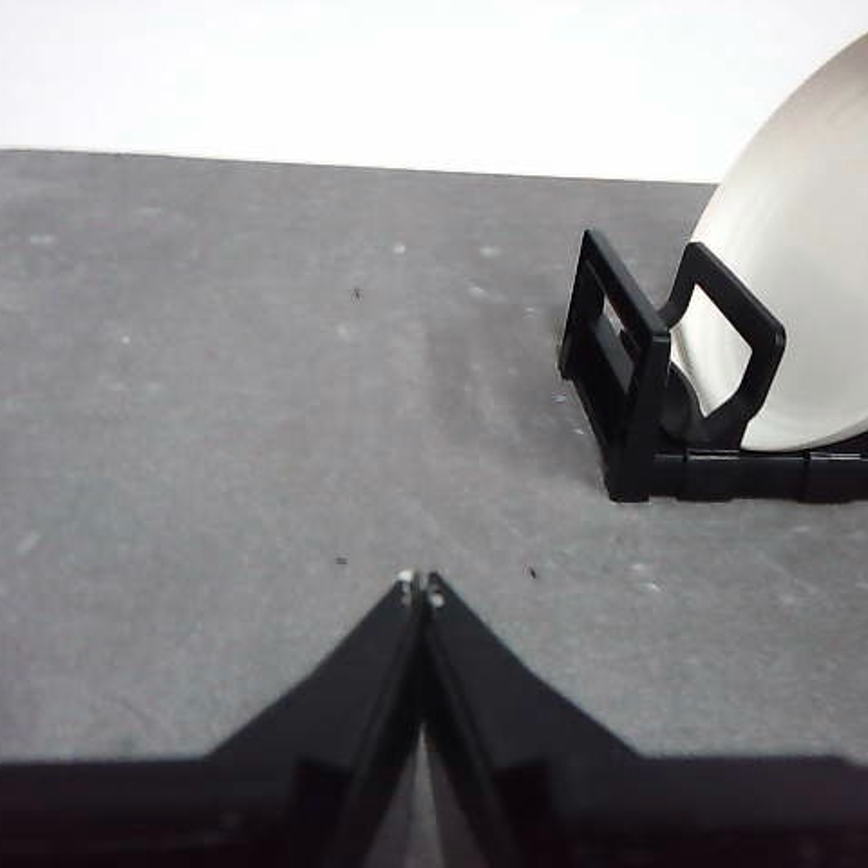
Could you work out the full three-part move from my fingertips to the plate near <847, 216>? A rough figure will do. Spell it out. eight inches to the right, one inch up and eleven inches forward
